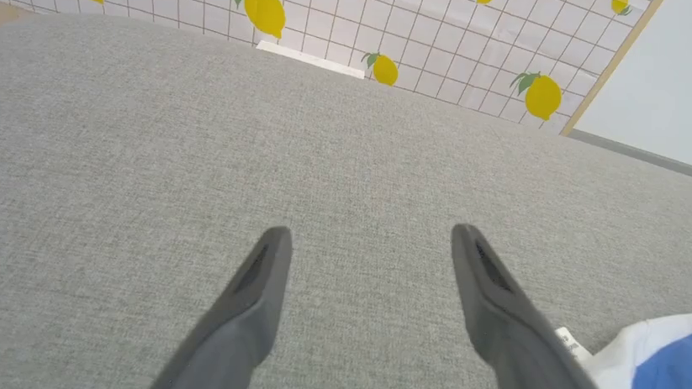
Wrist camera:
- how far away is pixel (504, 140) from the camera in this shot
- 333mm.
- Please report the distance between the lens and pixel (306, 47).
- 840mm.
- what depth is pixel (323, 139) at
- 262mm.
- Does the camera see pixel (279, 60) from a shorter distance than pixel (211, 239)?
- No.
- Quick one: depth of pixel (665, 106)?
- 1028mm.
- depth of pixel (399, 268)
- 196mm.
